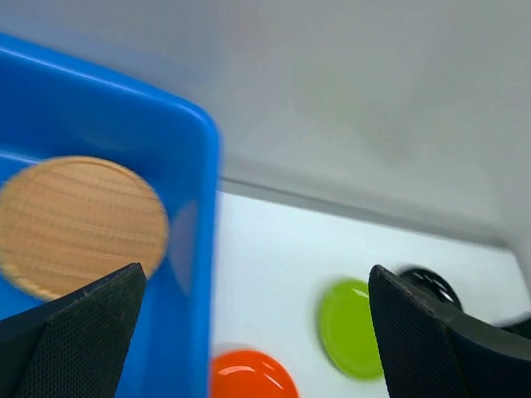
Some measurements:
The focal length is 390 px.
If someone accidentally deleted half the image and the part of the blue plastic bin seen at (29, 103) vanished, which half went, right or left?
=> left
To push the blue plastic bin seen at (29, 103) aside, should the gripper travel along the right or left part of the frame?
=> left
